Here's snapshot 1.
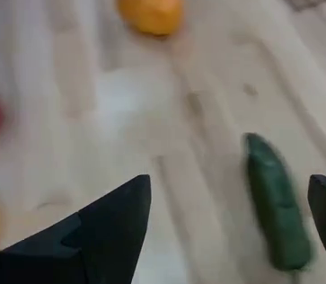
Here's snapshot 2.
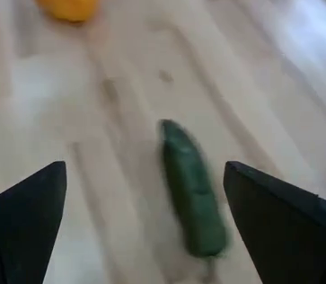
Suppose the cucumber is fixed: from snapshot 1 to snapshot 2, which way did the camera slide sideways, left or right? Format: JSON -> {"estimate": "right"}
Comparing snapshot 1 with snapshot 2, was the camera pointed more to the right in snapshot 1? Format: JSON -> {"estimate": "no"}
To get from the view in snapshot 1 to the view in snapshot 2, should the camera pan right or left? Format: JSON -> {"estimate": "right"}
